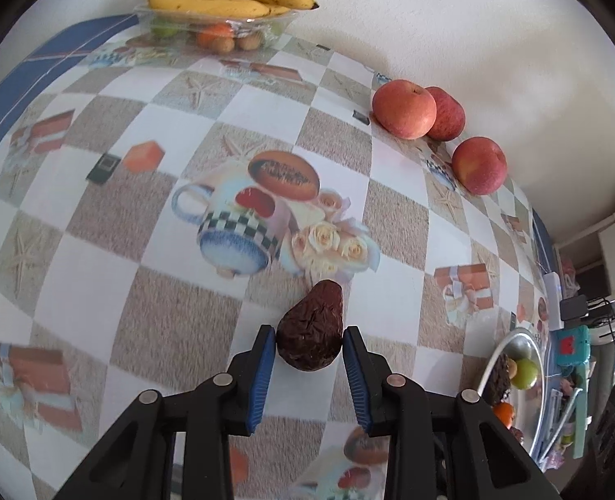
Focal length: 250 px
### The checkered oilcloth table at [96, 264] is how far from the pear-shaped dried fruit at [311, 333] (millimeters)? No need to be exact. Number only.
130

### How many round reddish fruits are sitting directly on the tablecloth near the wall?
There are three of them.

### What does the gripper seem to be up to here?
Picking up or placing a small object

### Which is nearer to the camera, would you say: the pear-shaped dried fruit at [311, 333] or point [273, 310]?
pear-shaped dried fruit at [311, 333]

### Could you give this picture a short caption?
A robotic gripper closes around a dark, wrinkled object over a table with a checkered cover.

